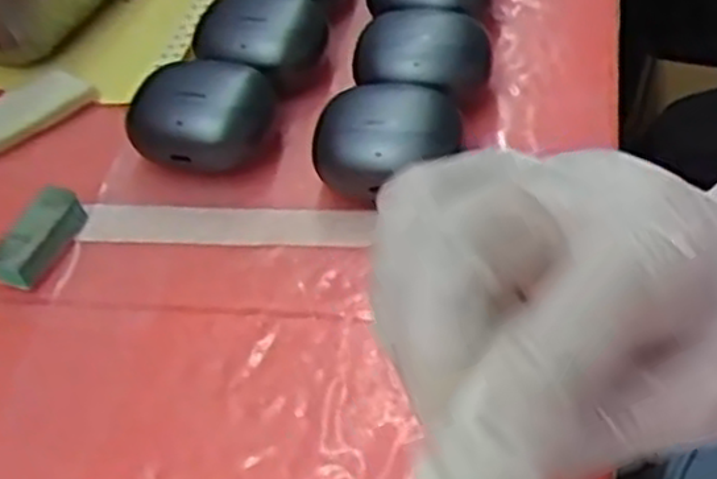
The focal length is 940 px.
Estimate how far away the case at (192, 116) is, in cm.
37.3
